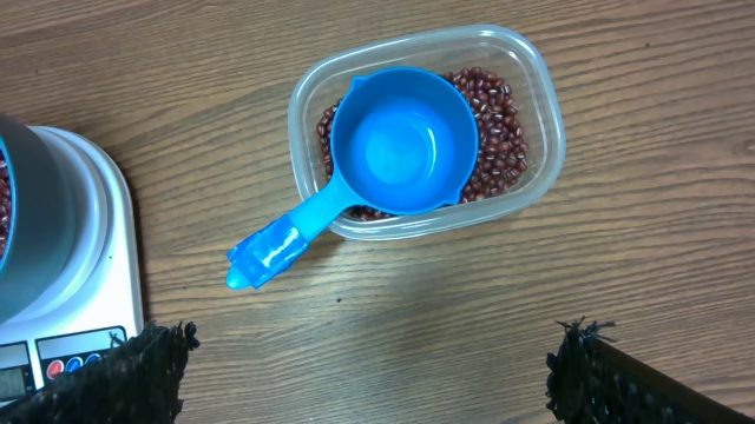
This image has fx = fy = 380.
[request] Report the horizontal and vertical correction that brings the gripper in line with the small blue scoop at <405, 127>. Report lengths in m. Format: JSON Count right and up as positive.
[reply] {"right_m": 0.020, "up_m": 0.014}
[request] how far from the scale at <85, 313> are the gripper tips right now
Report lengths in m. Format: JSON
[reply] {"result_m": 0.282}
[request] Would moving the gripper 0.082m in its pointing direction leave it still before the small blue scoop at <405, 127>? Format: JSON
[reply] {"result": true}
